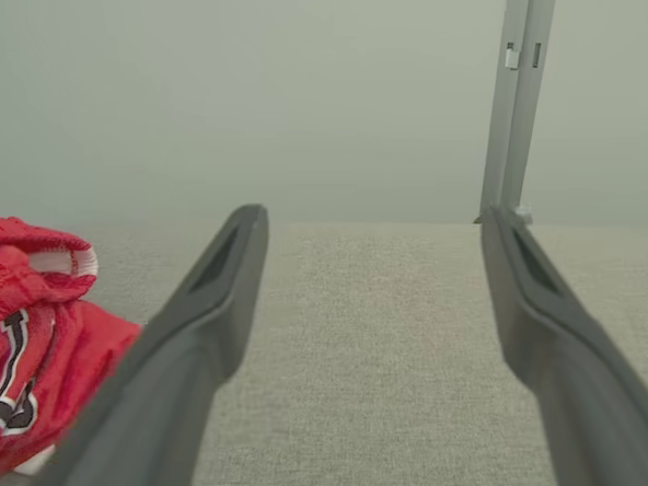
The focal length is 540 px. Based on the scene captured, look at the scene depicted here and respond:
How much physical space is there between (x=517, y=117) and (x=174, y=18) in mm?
503

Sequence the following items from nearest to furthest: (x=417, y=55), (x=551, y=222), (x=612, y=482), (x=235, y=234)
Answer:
1. (x=612, y=482)
2. (x=235, y=234)
3. (x=417, y=55)
4. (x=551, y=222)

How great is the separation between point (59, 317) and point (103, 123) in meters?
0.558

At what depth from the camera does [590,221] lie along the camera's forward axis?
0.843 meters

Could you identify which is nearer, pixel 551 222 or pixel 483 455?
pixel 483 455

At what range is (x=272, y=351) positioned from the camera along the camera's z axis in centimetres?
34.0

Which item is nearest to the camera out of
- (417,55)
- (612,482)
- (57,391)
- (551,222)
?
(612,482)

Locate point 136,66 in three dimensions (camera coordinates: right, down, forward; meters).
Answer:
(-0.258, -0.245, 0.741)

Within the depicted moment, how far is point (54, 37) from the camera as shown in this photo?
725 mm

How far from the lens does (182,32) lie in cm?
71.6

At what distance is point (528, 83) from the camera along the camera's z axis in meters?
0.741

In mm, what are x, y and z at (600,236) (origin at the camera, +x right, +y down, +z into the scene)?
(260, -5, 490)

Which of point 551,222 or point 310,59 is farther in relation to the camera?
point 551,222

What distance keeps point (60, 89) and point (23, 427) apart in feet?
2.077

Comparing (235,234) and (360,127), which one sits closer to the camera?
(235,234)

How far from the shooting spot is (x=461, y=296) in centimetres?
38.8

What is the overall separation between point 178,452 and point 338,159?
741 mm

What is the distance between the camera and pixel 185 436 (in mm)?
74

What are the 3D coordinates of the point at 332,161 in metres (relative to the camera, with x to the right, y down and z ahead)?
(0.014, -0.123, 0.799)

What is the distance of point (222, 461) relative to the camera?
274 millimetres

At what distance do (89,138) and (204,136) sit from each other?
168 mm

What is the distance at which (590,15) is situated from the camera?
2.273ft

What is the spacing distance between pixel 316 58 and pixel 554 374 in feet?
2.334
